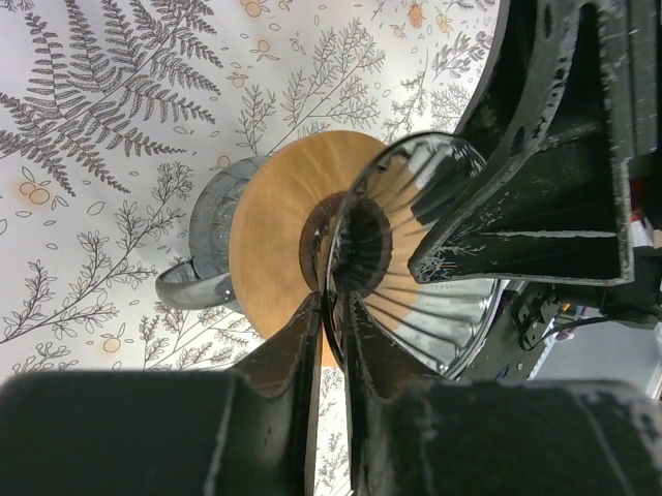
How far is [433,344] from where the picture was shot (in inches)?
7.50

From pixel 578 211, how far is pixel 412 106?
264 mm

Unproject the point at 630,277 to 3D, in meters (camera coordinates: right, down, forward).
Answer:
(0.100, 0.010, 0.137)

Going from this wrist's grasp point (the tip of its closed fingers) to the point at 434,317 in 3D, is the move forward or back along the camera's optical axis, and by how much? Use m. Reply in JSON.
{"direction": "forward", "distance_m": 0.048}

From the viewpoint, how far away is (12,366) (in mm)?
215

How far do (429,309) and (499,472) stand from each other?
174 mm

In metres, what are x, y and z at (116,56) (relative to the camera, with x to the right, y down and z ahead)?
(-0.128, -0.112, 0.232)

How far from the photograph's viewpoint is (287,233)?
0.609 ft

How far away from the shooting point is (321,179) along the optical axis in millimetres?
195

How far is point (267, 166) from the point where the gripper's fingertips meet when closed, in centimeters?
6.9

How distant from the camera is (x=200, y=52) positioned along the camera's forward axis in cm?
25.9

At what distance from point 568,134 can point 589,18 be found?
1.25 inches

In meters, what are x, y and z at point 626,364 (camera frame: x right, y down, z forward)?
(0.536, 0.214, 0.744)

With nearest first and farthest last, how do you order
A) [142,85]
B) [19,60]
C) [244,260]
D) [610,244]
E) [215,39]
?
[610,244], [244,260], [19,60], [142,85], [215,39]

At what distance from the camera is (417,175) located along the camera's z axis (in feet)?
0.602

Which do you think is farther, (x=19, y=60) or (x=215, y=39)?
(x=215, y=39)

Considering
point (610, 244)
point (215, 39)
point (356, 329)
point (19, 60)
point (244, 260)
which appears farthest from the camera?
point (215, 39)

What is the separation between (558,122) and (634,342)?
33.34 inches

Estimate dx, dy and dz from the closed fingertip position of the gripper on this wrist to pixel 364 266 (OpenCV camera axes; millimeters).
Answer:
(16, -11, 65)

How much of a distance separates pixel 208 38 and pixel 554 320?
54.2cm

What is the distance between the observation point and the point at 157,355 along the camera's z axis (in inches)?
10.18

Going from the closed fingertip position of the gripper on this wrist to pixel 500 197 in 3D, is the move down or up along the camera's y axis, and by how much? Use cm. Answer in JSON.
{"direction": "up", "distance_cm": 3.8}

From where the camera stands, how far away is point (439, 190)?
0.626 feet

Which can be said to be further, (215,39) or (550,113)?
(215,39)

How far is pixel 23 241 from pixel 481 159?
0.774ft

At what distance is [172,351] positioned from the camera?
0.264 meters

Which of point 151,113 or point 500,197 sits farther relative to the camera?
point 151,113
